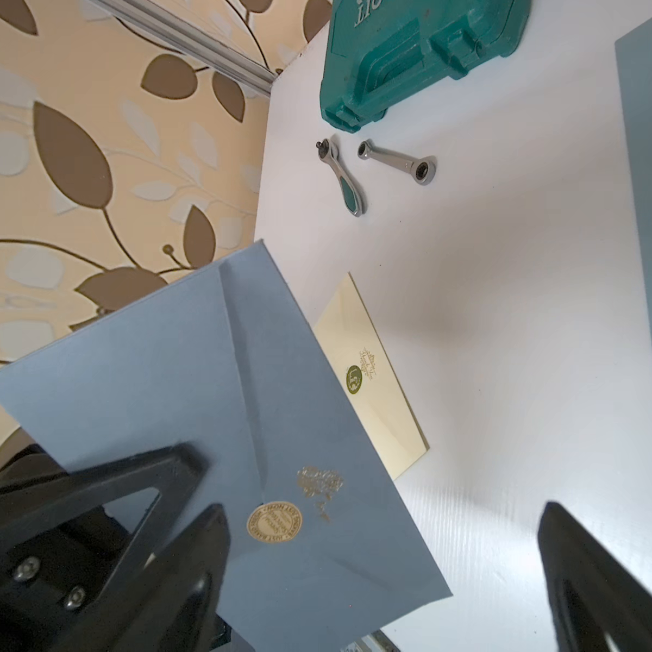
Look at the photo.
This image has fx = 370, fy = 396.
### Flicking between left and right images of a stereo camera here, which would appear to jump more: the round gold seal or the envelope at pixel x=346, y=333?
the round gold seal

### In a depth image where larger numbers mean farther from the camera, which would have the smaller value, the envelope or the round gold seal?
the round gold seal

